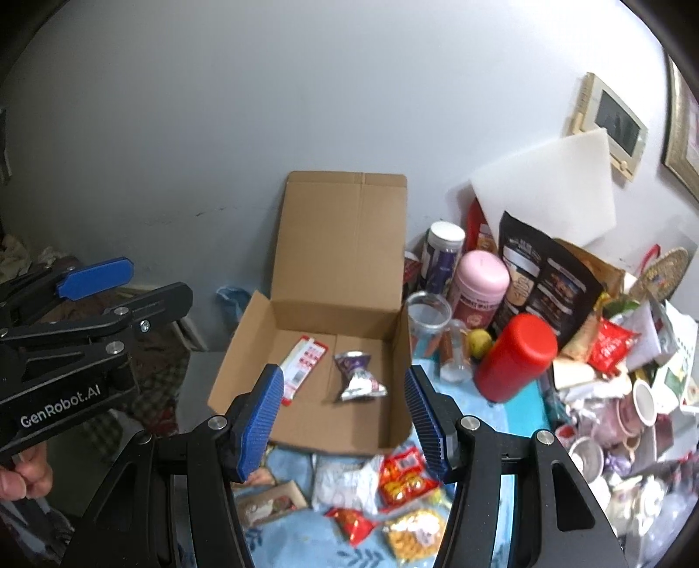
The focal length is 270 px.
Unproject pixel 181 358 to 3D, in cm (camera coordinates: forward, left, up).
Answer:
(78.2, 55.0, -20.3)

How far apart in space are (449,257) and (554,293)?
0.200 metres

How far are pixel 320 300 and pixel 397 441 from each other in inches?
10.16

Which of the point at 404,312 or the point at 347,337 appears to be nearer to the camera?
the point at 404,312

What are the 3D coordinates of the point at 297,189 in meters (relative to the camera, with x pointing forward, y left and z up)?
(0.462, 0.085, 0.200)

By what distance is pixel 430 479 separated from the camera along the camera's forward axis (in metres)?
0.306

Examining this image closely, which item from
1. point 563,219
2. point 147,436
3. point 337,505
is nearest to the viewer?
point 147,436

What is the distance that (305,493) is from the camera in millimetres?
311

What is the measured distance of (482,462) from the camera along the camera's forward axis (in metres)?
0.057

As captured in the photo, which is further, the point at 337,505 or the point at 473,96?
the point at 473,96

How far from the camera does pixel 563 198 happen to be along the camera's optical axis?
0.367m

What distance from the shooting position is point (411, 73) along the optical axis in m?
0.308

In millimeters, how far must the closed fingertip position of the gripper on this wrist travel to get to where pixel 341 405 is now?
318

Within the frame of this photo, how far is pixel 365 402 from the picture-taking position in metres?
0.419

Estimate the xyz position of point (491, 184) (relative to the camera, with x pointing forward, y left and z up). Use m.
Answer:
(0.399, -0.263, 0.204)

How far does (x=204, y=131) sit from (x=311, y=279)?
380mm

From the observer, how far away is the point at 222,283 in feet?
2.323

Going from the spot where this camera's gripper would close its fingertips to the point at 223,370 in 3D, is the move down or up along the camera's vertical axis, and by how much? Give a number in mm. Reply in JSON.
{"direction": "down", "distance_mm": 62}

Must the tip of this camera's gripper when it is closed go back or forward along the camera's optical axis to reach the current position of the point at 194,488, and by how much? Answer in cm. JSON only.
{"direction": "back", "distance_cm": 8.1}

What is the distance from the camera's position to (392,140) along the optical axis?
40.2 centimetres

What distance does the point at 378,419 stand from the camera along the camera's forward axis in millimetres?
397

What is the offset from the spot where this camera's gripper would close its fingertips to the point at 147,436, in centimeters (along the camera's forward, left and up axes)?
(-6.8, 6.4, -0.8)

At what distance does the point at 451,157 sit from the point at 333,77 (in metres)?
0.246

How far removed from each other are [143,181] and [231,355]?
0.531 metres

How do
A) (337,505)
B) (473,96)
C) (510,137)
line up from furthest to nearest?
(510,137) > (473,96) > (337,505)

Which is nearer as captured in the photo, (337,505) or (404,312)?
(337,505)

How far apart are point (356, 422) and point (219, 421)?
14.21 inches
